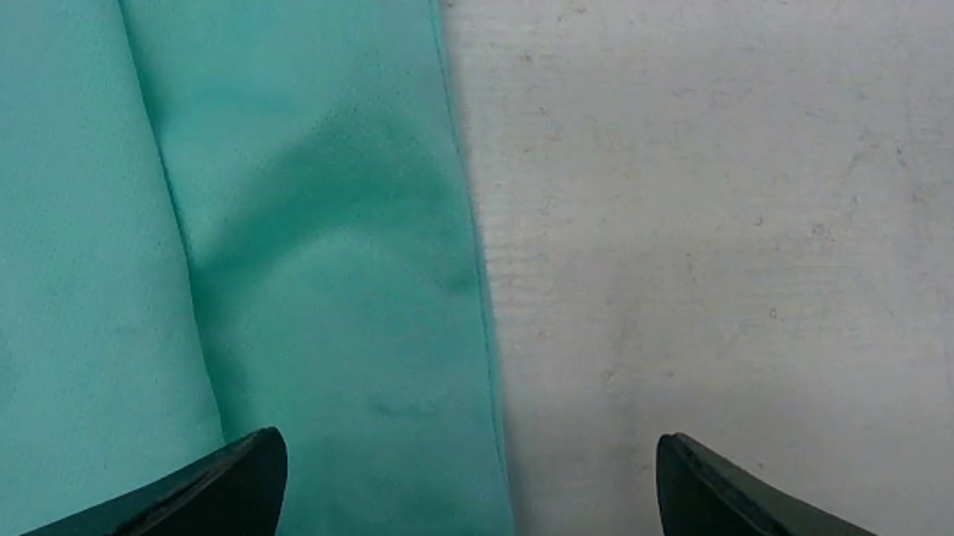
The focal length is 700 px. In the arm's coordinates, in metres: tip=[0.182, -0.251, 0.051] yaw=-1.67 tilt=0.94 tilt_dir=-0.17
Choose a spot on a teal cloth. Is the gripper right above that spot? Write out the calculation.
Teal cloth: pixel (284, 62)
Where the gripper would land: (466, 437)
Offset right in the image ~ -0.049 m
Offset up in the image ~ 0.097 m
Image right, in the arm's axes = (cos(yaw), sin(yaw)) = (cos(-1.67), sin(-1.67)) = (-0.099, -0.995)
Image up, in the arm's axes = (-sin(yaw), cos(yaw)) = (0.995, -0.099)
Move = offset right * image right + offset up * image up = -0.049 * (-0.099, -0.995) + 0.097 * (0.995, -0.099) = (0.101, 0.039) m
New position = tip + move = (0.182, -0.251) + (0.101, 0.039) = (0.283, -0.212) m
Length of the move = sqrt(0.101**2 + 0.039**2) = 0.108 m
Lined up (within 0.02 m)? 0.108 >= 0.02, so no
